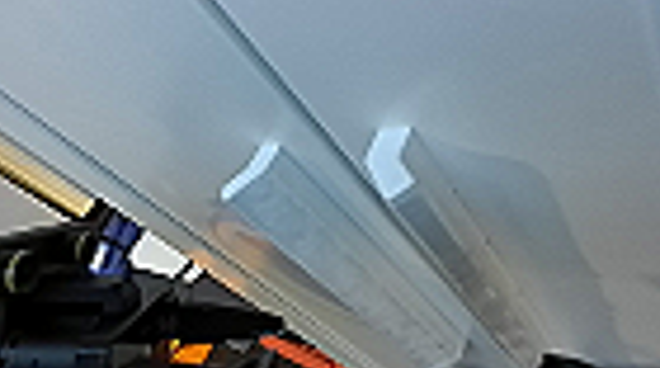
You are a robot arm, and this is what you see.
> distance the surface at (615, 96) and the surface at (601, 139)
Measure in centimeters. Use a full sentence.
The direct distance between the surface at (615, 96) and the surface at (601, 139) works out to 1.5 cm.
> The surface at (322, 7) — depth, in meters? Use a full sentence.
Relative to the camera, the surface at (322, 7) sits at a depth of 0.107 m.
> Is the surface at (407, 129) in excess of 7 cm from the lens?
yep
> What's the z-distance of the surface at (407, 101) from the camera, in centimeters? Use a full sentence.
In this image, the depth of the surface at (407, 101) is roughly 12.0 cm.
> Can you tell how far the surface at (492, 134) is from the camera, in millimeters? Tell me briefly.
The surface at (492, 134) sits 118 mm from the camera.
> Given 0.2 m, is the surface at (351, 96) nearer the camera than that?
yep
